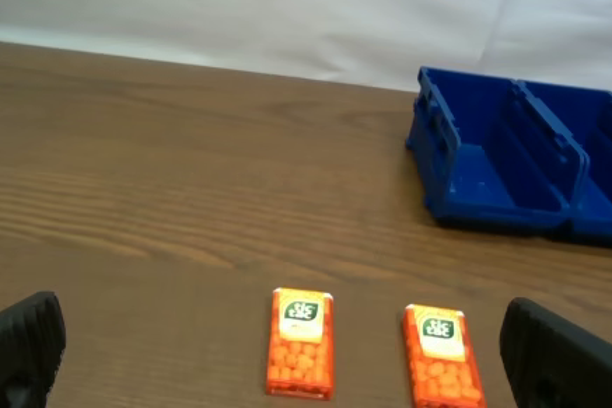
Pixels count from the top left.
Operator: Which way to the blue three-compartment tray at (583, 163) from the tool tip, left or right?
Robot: right
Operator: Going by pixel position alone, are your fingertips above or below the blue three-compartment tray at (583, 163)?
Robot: below
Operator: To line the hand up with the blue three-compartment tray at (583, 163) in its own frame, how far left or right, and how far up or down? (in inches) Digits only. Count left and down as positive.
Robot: -8.6, +3.2
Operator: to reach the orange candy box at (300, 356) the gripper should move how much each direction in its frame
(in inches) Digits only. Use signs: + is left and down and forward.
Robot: -0.3, +5.5, +4.3
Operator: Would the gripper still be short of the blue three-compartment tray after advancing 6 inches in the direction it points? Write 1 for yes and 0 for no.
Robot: 1
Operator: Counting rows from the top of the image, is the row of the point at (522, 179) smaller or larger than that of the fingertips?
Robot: smaller
